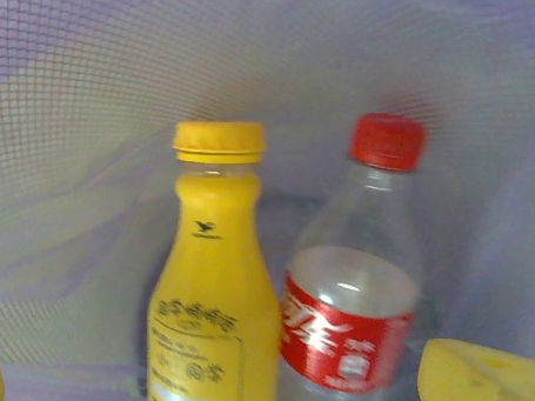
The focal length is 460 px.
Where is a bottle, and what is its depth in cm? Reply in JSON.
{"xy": [214, 311], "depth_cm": 20.7}
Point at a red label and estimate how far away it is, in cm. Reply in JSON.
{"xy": [347, 352], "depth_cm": 20.4}
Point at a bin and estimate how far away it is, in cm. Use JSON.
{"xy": [13, 72], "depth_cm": 13.9}
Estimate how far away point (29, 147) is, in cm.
16.4
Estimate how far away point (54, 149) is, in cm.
17.3
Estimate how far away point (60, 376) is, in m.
0.227
